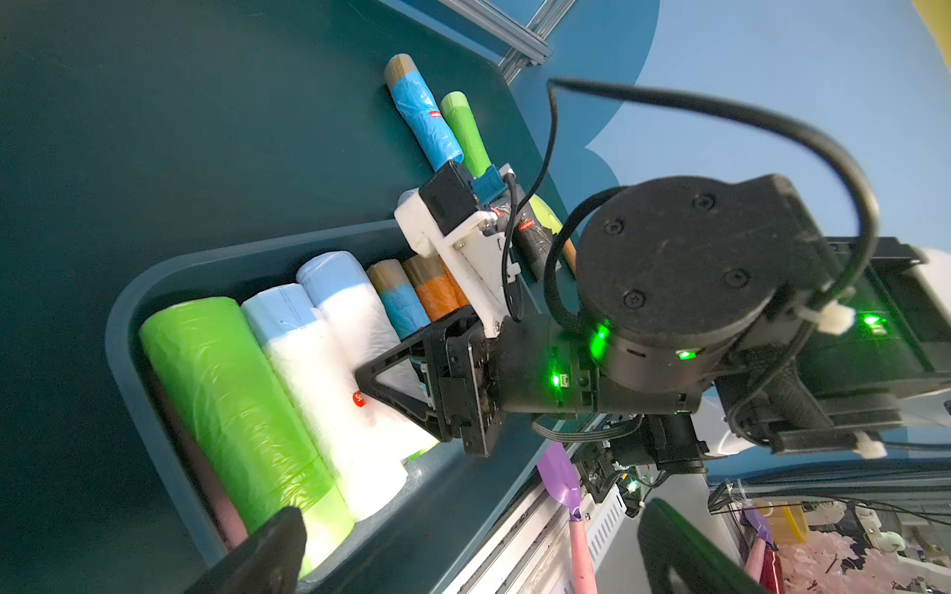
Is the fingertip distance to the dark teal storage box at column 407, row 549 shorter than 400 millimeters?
yes

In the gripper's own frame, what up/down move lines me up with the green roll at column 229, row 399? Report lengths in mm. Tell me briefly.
Move 21 millimeters down.

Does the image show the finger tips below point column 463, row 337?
Yes.

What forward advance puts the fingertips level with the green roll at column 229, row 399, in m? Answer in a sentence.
Ignoring sideways offset, the green roll at column 229, row 399 is ahead of the fingertips along the gripper's axis by 0.07 meters.

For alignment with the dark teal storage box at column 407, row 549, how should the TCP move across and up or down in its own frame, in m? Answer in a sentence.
It's 0.05 meters left and 0.18 meters down in the gripper's frame.

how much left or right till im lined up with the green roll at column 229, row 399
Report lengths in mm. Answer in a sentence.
Measured left/right from the fingertips, the green roll at column 229, row 399 sits 121 millimeters left.

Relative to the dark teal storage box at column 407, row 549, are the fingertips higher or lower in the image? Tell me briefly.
In the image, the fingertips appear higher than the dark teal storage box at column 407, row 549.

